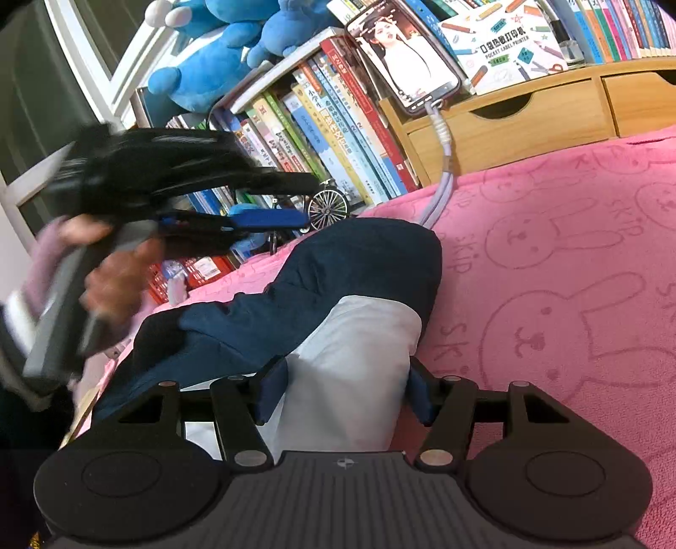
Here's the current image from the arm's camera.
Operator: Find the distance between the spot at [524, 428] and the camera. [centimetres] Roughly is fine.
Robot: I'd estimate 6 centimetres.
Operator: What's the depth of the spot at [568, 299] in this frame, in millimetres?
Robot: Somewhere near 138 millimetres.
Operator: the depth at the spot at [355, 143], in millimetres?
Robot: Somewhere near 387 millimetres.
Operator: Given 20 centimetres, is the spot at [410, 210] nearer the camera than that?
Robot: no
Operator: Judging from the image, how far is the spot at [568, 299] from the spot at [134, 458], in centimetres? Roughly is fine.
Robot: It's about 19 centimetres.
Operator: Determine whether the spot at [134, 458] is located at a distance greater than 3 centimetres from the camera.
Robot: yes
